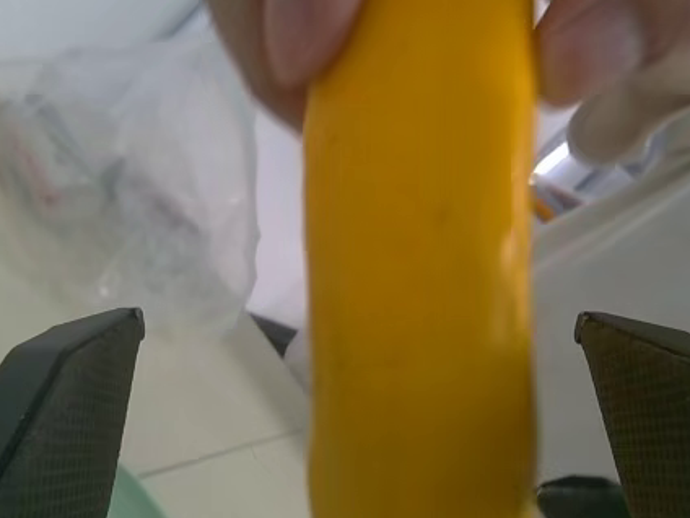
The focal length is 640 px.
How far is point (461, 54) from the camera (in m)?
0.088
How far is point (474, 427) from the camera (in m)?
0.087
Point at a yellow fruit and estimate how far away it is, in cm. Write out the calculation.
Location: (420, 121)
Opposite edges: (311, 277), (528, 276)
Size in the image = √((528 − 311)² + (277 − 276)²) = 217 px
True size ≈ 3.1 cm
Depth = focal length × true size / size in the image = 640 × 3.1 / 217 = 9.1 cm
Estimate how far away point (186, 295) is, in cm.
57.6
